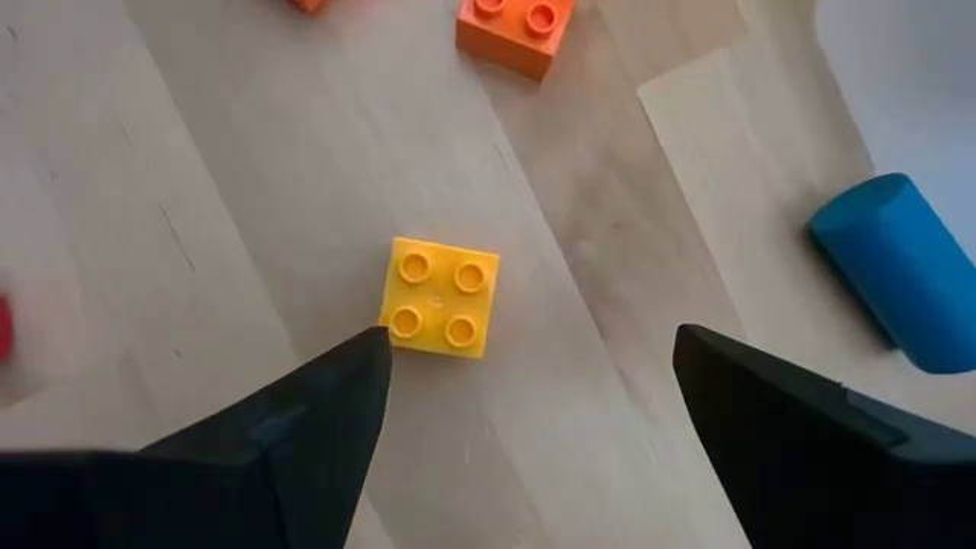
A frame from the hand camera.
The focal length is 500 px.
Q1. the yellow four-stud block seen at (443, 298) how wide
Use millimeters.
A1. approximately 32 mm

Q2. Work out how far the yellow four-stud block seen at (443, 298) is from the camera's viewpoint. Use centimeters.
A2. approximately 14.6 cm

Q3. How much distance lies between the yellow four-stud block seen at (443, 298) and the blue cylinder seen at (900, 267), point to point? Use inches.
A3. approximately 5.6 in

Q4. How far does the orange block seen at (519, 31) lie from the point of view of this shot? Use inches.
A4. approximately 5.9 in

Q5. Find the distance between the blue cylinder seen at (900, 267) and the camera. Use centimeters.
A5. approximately 15.4 cm

